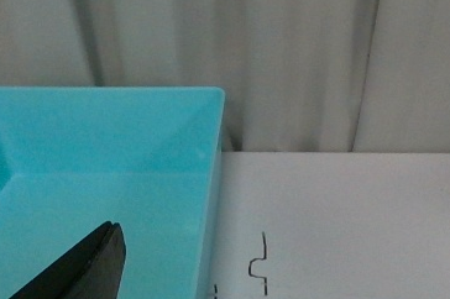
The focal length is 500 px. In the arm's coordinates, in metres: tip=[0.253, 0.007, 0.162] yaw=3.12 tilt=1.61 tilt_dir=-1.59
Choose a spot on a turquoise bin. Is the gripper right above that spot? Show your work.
Turquoise bin: at (173, 190)
Spot straight below the gripper: below the image
Error right in the image ≈ -0.101 m
Error up in the image ≈ 0.329 m
Image right, in the arm's axes = (cos(yaw), sin(yaw)) = (cos(3.12), sin(3.12)) = (-1.000, 0.022)
Image up, in the arm's axes = (-sin(yaw), cos(yaw)) = (-0.022, -1.000)
Move = error right × image right + error up × image up = -0.101 × (-1.000, 0.022) + 0.329 × (-0.022, -1.000) = (0.094, -0.331) m
Target = tip + move = (0.253, 0.007) + (0.094, -0.331) = (0.347, -0.324) m
Distance to move = √(0.094² + (-0.331)²) = 0.344 m
Lined up (within 0.02 m)? 0.344 ≥ 0.02, so no
